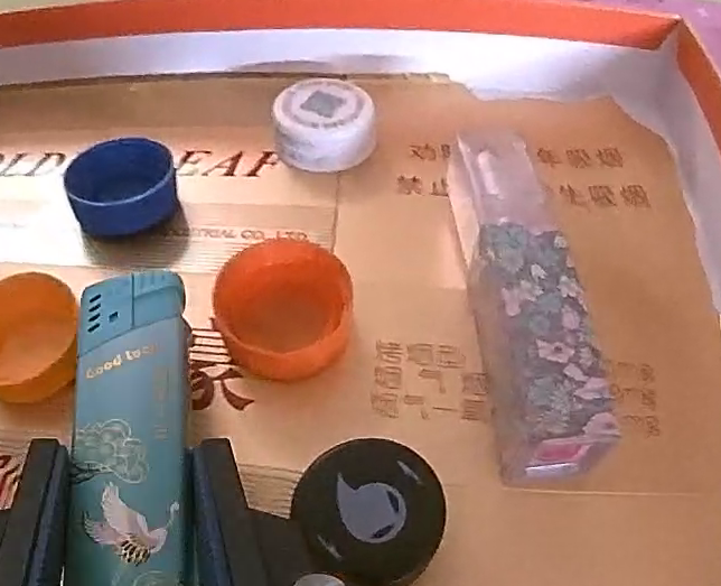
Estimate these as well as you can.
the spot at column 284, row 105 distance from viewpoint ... 8 in.
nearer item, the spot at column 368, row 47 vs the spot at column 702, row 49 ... The spot at column 702, row 49.
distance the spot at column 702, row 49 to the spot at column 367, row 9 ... 4 in.
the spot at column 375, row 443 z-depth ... 5 in.
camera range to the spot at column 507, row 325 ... 5 in.
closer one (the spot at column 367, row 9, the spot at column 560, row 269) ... The spot at column 560, row 269.
